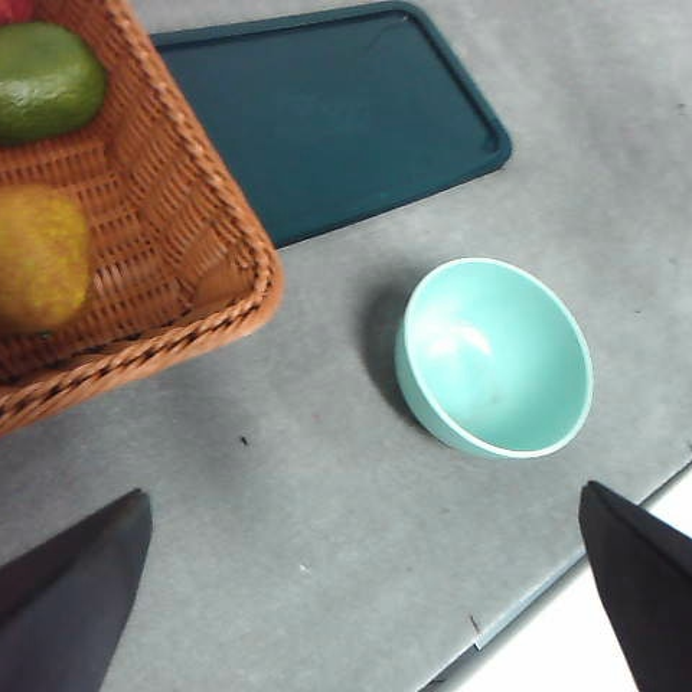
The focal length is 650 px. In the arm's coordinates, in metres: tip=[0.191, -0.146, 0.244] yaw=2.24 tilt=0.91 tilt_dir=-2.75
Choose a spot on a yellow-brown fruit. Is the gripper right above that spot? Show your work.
Yellow-brown fruit: at (28, 260)
Spot straight below the gripper: (213, 629)
Gap right in the picture ≈ -0.104 m
Gap up in the picture ≈ 0.138 m
Picture right, in the arm's axes = (cos(yaw), sin(yaw)) = (cos(2.24), sin(2.24)) = (-0.620, 0.784)
Picture up, in the arm's axes = (-sin(yaw), cos(yaw)) = (-0.784, -0.620)
Move = gap right × picture right + gap up × picture up = -0.104 × (-0.620, 0.784) + 0.138 × (-0.784, -0.620) = (-0.044, -0.167) m
New position = tip + move = (0.191, -0.146) + (-0.044, -0.167) = (0.147, -0.313) m
Length of the move = √((-0.044)² + (-0.167)²) = 0.173 m
Lined up (within 0.02 m)? 0.173 ≥ 0.02, so no
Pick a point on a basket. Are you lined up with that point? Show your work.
Basket: at (172, 216)
Spot straight below the gripper: (213, 629)
Gap right in the picture ≈ -0.049 m
Gap up in the picture ≈ 0.197 m
Picture right, in the arm's axes = (cos(yaw), sin(yaw)) = (cos(2.24), sin(2.24)) = (-0.620, 0.784)
Picture up, in the arm's axes = (-sin(yaw), cos(yaw)) = (-0.784, -0.620)
Move = gap right × picture right + gap up × picture up = -0.049 × (-0.620, 0.784) + 0.197 × (-0.784, -0.620) = (-0.124, -0.161) m
New position = tip + move = (0.191, -0.146) + (-0.124, -0.161) = (0.067, -0.307) m
Length of the move = √((-0.124)² + (-0.161)²) = 0.203 m
Lined up (within 0.02 m)? 0.203 ≥ 0.02, so no
